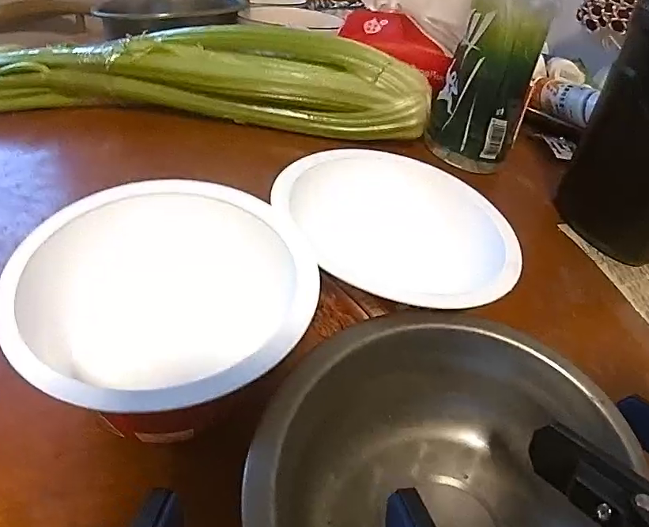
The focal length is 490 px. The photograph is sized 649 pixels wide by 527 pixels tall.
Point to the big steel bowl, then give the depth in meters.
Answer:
(346, 468), 0.155 meters

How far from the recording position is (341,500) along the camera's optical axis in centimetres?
14.9

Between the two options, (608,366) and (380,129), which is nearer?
(608,366)

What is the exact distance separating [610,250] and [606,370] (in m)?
0.13

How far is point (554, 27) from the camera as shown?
64.6cm

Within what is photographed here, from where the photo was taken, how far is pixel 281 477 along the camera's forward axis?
0.400 ft

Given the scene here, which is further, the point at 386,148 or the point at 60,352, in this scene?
the point at 386,148

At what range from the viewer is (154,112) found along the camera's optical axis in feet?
1.22

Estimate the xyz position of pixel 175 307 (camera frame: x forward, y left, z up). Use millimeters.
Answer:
(186, 59, -16)

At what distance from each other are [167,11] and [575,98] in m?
0.46

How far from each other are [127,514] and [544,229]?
322 millimetres

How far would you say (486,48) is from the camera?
31.2 cm

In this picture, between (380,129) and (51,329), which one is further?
(380,129)

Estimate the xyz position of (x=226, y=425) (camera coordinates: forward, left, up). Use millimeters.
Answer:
(173, 37, -60)

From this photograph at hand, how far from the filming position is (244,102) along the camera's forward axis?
1.149 feet

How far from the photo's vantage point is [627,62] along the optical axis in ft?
0.90

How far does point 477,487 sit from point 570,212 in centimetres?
25.9

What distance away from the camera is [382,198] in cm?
24.6
